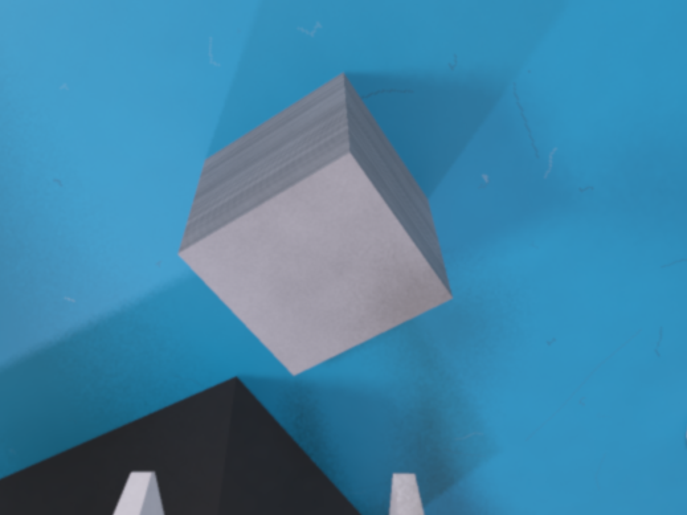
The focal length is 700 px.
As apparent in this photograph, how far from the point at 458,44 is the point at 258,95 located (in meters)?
0.065

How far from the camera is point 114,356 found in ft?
0.944

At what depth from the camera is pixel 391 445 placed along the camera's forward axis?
0.324m

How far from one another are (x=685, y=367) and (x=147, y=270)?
8.91 inches

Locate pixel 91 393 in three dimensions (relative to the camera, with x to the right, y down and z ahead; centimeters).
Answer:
(-10.9, 5.9, 30.0)

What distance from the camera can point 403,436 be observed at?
32.1 centimetres

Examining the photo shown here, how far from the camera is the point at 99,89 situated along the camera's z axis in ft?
0.725

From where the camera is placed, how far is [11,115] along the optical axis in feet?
0.739

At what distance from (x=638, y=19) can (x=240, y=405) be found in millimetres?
202

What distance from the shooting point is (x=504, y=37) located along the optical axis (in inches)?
8.50

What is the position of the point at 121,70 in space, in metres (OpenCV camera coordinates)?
(-0.070, -0.059, 0.218)

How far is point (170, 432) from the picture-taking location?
0.948ft

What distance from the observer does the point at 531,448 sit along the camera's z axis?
0.328 m

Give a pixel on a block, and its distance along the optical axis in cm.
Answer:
(315,231), 18.8 cm
